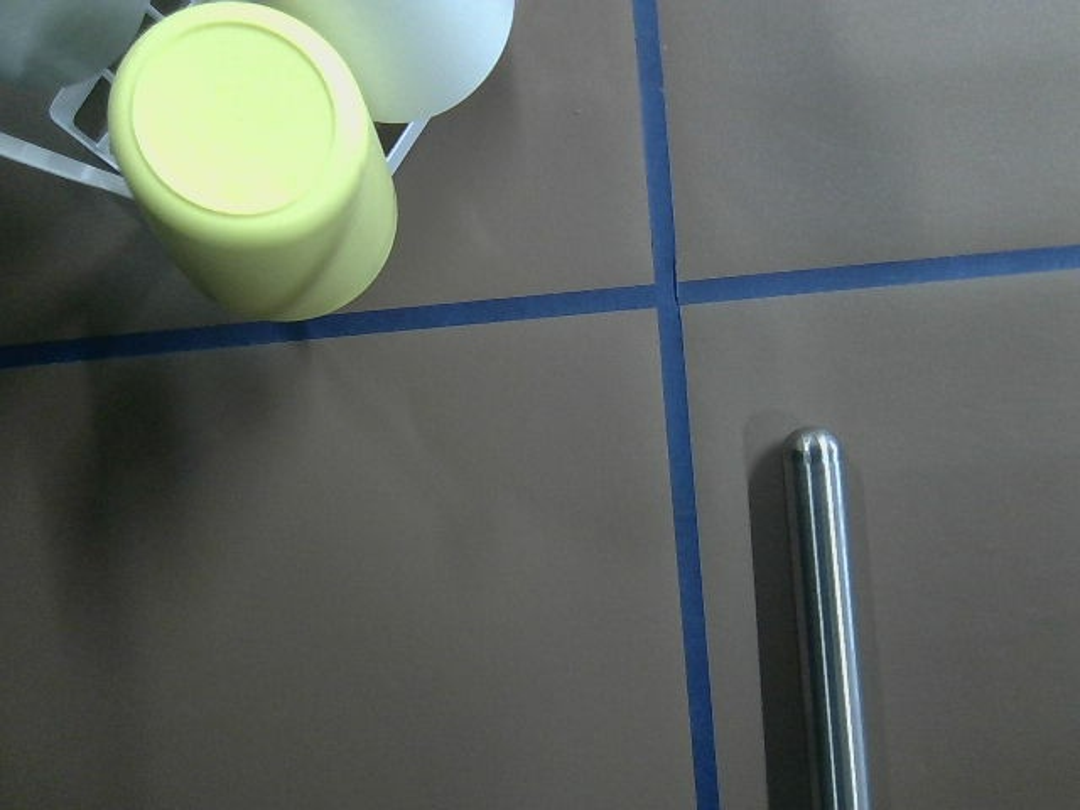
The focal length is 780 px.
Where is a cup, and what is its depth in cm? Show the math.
Pixel: (242, 130)
Opposite edges: (145, 215), (364, 106)
Size in the image = √((364 - 145)² + (215 - 106)²) = 245 px
Physical size ≈ 5.6 cm
Depth = focal length × physical size / size in the image = 780 × 5.6 / 245 = 17.8 cm
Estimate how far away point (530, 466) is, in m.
0.335
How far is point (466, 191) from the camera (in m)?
0.329
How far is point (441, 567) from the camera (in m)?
0.339
